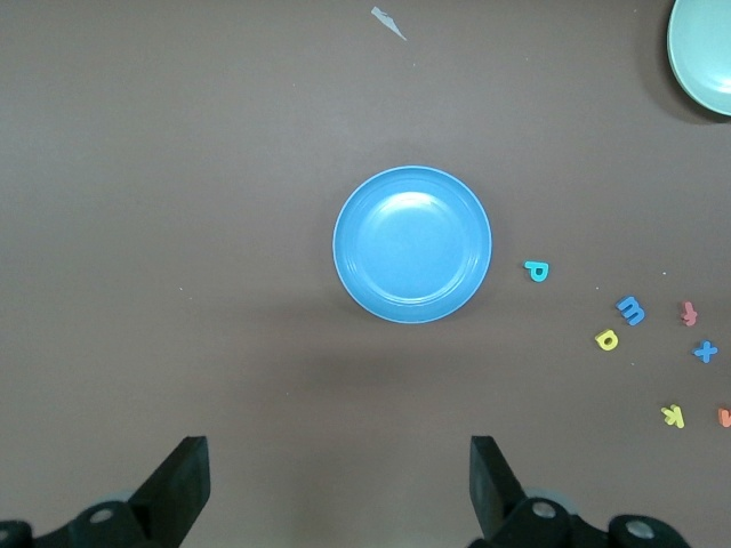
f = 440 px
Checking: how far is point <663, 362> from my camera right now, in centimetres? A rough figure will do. About 59 cm from the camera.
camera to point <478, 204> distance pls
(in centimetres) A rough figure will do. Around 54 cm.
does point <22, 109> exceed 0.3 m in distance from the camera yes
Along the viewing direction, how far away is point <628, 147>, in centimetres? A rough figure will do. Roughly 55 cm from the viewpoint.
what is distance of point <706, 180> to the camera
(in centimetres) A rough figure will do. Estimated at 55 cm.
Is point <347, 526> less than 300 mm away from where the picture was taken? no
